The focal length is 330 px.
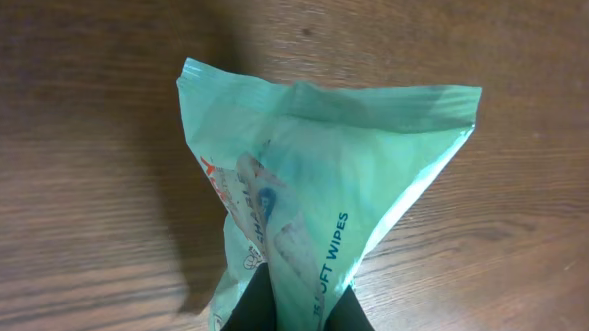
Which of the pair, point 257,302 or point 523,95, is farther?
point 523,95

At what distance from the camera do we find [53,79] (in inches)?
3.78

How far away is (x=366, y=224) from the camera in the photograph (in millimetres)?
79

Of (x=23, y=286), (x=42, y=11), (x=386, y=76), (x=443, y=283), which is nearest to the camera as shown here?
(x=42, y=11)

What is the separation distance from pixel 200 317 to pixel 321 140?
0.11 m

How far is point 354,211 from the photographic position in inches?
3.14

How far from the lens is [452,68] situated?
0.17m

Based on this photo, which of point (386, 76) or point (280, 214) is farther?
point (386, 76)

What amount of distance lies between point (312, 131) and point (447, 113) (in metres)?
0.04

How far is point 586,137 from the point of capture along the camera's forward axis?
10.17 inches

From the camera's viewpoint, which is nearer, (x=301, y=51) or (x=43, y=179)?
(x=43, y=179)

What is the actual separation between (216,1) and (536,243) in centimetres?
31.6

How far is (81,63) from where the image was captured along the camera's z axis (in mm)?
98

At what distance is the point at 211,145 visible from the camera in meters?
0.10

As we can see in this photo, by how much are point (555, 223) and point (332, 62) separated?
0.28 m

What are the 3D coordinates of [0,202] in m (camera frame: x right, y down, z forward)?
(-0.092, 0.012, 0.100)

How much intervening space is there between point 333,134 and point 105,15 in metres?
0.08

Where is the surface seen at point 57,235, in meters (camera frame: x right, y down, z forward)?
(-0.081, 0.024, 0.110)

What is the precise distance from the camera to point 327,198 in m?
0.08

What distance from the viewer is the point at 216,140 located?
0.10 meters

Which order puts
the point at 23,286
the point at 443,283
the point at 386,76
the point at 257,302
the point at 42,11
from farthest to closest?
1. the point at 443,283
2. the point at 386,76
3. the point at 23,286
4. the point at 42,11
5. the point at 257,302

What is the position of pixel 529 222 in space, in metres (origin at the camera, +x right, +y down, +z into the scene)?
(0.190, 0.046, 0.261)
